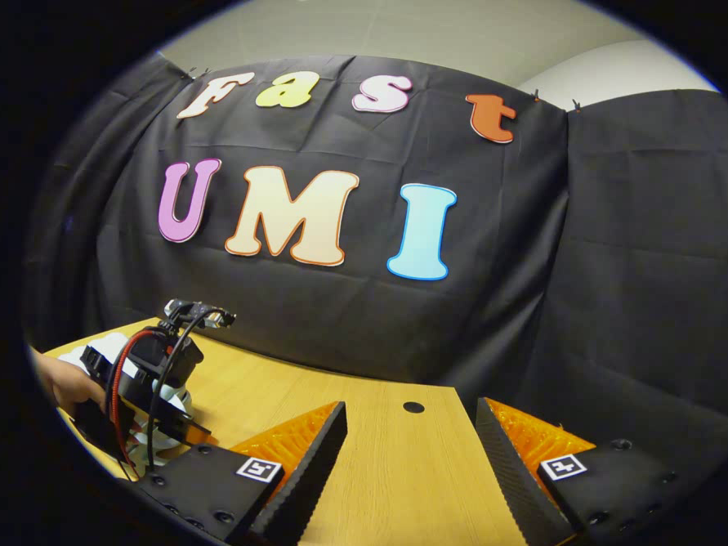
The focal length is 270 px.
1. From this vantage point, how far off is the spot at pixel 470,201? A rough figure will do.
69 centimeters
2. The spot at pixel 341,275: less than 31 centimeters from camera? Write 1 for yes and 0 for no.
0
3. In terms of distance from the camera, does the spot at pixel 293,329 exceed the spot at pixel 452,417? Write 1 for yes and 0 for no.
1
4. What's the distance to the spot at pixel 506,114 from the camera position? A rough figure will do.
69 centimeters
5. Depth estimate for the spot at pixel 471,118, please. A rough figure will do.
69 centimeters
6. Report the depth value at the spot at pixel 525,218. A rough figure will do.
68 centimeters
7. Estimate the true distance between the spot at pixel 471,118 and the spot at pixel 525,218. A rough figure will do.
44 centimeters
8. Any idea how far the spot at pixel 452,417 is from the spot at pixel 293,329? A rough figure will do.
51 centimeters
